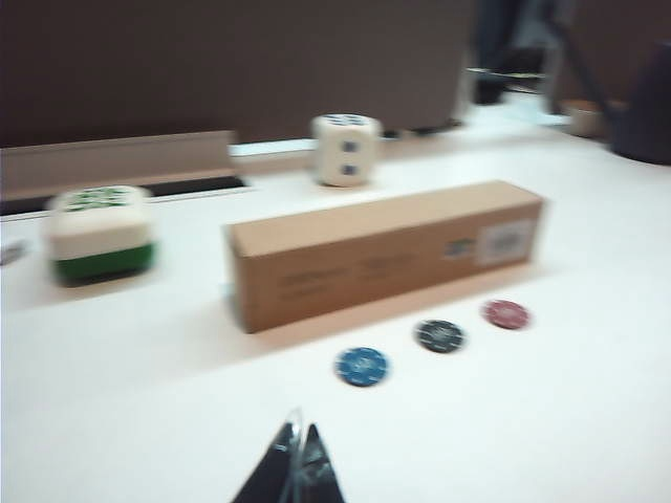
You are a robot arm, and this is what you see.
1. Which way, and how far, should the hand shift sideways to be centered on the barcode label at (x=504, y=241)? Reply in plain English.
Relative to the jaws, the side-to-side position of the barcode label at (x=504, y=241) is 6.1 inches to the right.
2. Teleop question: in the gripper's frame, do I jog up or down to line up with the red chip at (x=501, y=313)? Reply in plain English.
In the gripper's own frame, the vertical direction toward the red chip at (x=501, y=313) is down.
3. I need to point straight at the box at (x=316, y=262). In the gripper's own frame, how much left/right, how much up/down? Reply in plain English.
Aligning the claw with the box at (x=316, y=262) in the end effector's frame takes 0.6 inches to the left and 4.1 inches down.
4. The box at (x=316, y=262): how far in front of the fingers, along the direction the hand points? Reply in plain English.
Ignoring sideways offset, the box at (x=316, y=262) is ahead of the fingertips along the approach axis by 9.9 inches.
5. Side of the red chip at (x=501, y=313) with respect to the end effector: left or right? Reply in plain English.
With respect to the fingers, the red chip at (x=501, y=313) is located on the right.
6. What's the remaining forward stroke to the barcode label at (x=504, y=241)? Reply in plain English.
Along the tool axis, the barcode label at (x=504, y=241) sits beyond the tool tip by 13.1 inches.
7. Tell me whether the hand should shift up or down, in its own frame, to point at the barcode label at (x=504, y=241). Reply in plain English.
In the gripper's frame, the vertical direction toward the barcode label at (x=504, y=241) is down.
